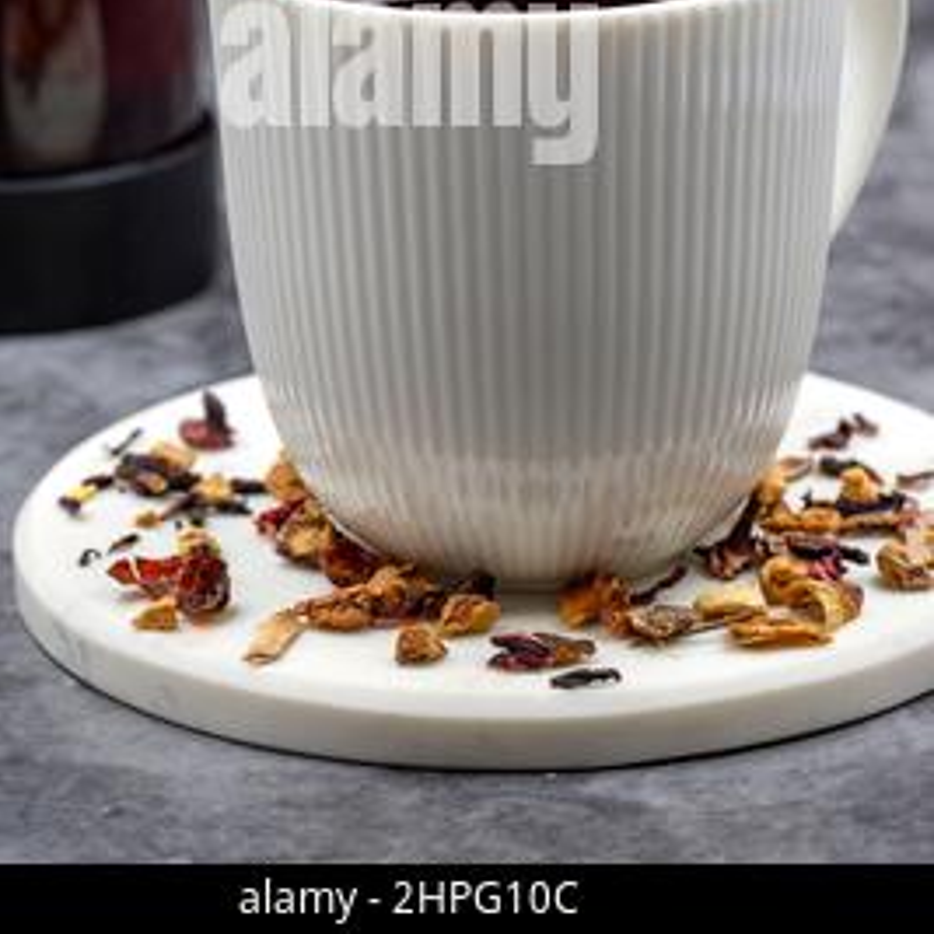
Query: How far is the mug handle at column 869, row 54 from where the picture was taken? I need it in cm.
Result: 95.5cm
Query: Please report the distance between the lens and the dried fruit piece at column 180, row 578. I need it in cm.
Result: 91.7cm
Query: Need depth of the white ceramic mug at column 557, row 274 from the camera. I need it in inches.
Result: 34.8in
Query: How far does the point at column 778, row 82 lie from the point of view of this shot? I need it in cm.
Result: 89.0cm
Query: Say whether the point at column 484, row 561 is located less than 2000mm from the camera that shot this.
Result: yes
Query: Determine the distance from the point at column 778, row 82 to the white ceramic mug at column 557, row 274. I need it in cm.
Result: 4.1cm
